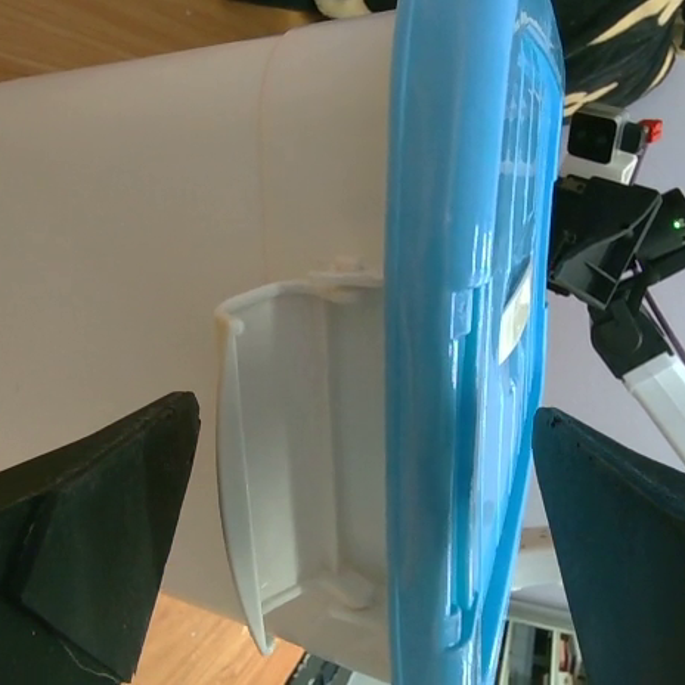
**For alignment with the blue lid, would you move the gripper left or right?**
right

